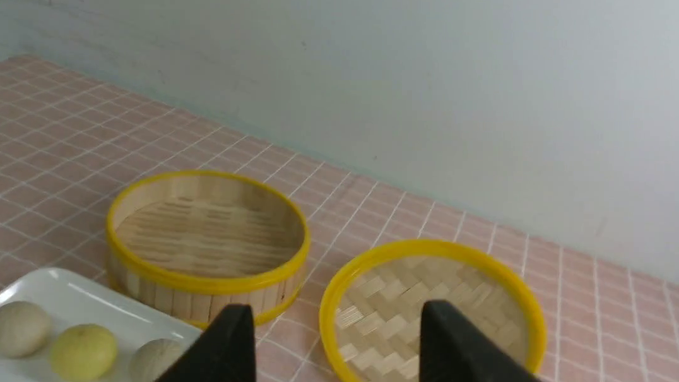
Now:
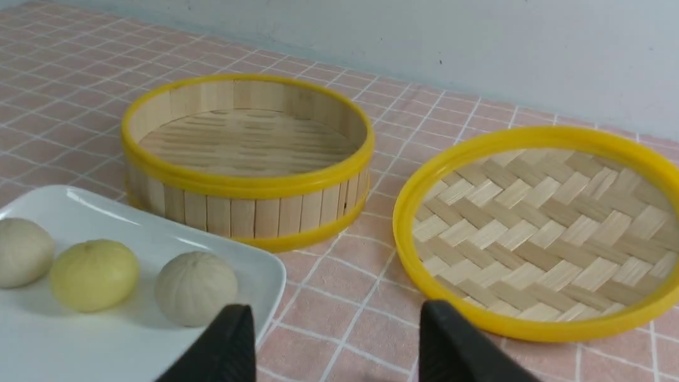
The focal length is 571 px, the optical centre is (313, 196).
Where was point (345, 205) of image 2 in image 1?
[282, 297]
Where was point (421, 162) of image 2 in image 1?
[349, 253]
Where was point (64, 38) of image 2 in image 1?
[49, 102]
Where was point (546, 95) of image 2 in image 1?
[458, 195]
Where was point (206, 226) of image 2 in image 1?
[171, 311]
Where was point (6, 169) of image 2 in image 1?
[3, 242]
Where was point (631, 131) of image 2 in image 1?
[521, 232]
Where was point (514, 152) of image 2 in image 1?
[419, 259]
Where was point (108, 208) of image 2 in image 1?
[92, 289]
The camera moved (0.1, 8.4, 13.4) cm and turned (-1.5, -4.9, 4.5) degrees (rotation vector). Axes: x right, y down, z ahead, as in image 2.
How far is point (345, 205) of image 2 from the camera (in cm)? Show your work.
Same point in image 1: (282, 297)
Lens distortion: small
Corrected for the turn = (282, 297) rotated by (1.5, 4.9, -4.5) degrees = (338, 282)
Shift in y = 282 - 205 = 77 px
Pixels from centre = 282 - 196 = 86 px
Depth = (focal length · move down - pixels from centre · move ahead) / shift = (571 · 8.4 - 86 · 13.4) / 77 = (4796.4 - 1152.4) / 77 = 3644 / 77 = 47.3 cm
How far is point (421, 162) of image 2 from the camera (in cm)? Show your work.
Same point in image 1: (349, 253)
Lens distortion: small
Corrected for the turn = (349, 253) rotated by (1.5, 4.9, -4.5) degrees = (402, 233)
Shift in y = 233 - 162 = 71 px
Pixels from centre = 233 - 196 = 37 px
Depth = (focal length · move down - pixels from centre · move ahead) / shift = (571 · 8.4 - 37 · 13.4) / 71 = (4796.4 - 495.8) / 71 = 4300.6 / 71 = 60.6 cm
